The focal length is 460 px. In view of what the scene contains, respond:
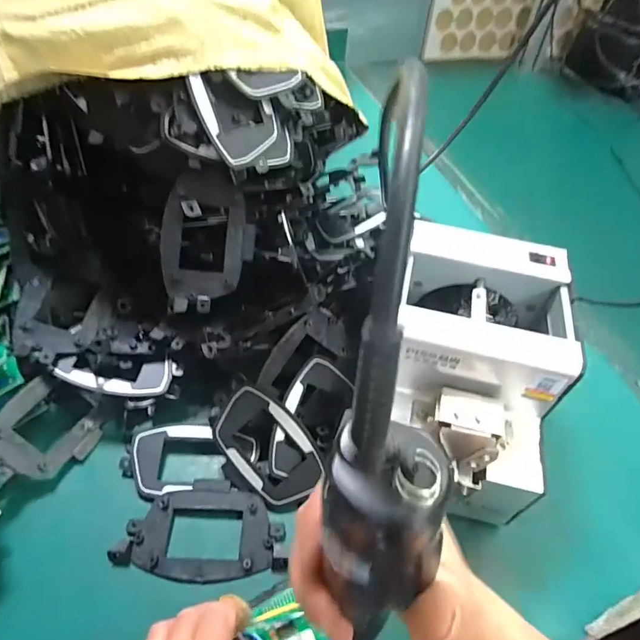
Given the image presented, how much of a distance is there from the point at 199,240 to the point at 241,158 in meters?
0.071

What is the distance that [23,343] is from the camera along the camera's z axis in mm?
364

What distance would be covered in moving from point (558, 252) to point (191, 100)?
0.982 feet

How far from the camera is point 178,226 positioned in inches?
14.35

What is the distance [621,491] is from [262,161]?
420 millimetres

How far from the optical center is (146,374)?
0.385 meters

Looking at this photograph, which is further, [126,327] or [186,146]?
[126,327]

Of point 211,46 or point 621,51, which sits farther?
point 621,51

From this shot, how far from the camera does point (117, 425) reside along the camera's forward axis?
0.399 m

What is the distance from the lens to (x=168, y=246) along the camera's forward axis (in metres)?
0.362

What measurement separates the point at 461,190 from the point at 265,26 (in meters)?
0.403

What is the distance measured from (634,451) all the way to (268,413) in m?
0.336

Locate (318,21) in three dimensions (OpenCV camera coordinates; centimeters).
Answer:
(-0.2, -27.4, 43.4)

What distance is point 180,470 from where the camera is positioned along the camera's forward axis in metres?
0.373

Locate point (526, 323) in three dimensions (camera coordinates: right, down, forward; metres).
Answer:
(0.170, 0.003, 0.377)

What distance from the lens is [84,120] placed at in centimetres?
37.3

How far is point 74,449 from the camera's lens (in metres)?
0.378

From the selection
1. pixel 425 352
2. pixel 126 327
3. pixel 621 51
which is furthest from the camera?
pixel 621 51

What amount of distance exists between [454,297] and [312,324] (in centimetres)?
12.1

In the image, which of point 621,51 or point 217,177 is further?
point 621,51

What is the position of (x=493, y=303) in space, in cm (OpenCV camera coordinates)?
(14.1, -1.3, 37.4)

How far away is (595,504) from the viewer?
1.310ft

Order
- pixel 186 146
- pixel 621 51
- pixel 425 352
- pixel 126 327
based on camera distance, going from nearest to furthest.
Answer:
pixel 425 352 < pixel 186 146 < pixel 126 327 < pixel 621 51
